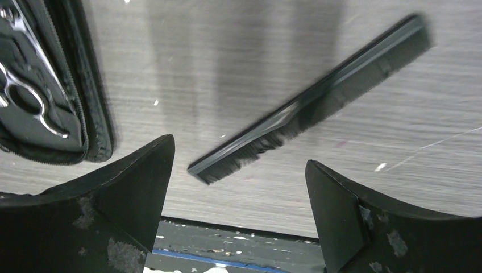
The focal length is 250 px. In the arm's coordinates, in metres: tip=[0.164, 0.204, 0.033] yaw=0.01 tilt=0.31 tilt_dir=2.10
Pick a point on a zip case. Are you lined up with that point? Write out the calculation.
Zip case: at (55, 130)
Spot straight below the gripper: (244, 139)
Error right in the image ≈ -0.138 m
Error up in the image ≈ 0.000 m
Image right, in the arm's axes = (cos(yaw), sin(yaw)) = (cos(0.01), sin(0.01)) = (1.000, 0.010)
Image up, in the arm's axes = (-sin(yaw), cos(yaw)) = (-0.010, 1.000)
Move = error right · image right + error up · image up = -0.138 · (1.000, 0.010) + 0.000 · (-0.010, 1.000) = (-0.138, -0.001) m
Goal = tip + move = (0.164, 0.204) + (-0.138, -0.001) = (0.026, 0.203) m
Length of the move = √((-0.138)² + (-0.001)²) = 0.138 m
Lined up (within 0.02 m)? 0.138 ≥ 0.02, so no
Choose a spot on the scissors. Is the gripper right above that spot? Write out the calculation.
Scissors: at (15, 85)
Spot straight below the gripper: (244, 139)
Error right in the image ≈ -0.150 m
Error up in the image ≈ 0.035 m
Image right, in the arm's axes = (cos(yaw), sin(yaw)) = (cos(0.01), sin(0.01)) = (1.000, 0.010)
Image up, in the arm's axes = (-sin(yaw), cos(yaw)) = (-0.010, 1.000)
Move = error right · image right + error up · image up = -0.150 · (1.000, 0.010) + 0.035 · (-0.010, 1.000) = (-0.150, 0.034) m
Goal = tip + move = (0.164, 0.204) + (-0.150, 0.034) = (0.014, 0.238) m
Length of the move = √((-0.150)² + 0.034²) = 0.154 m
Lined up (within 0.02 m)? 0.154 ≥ 0.02, so no
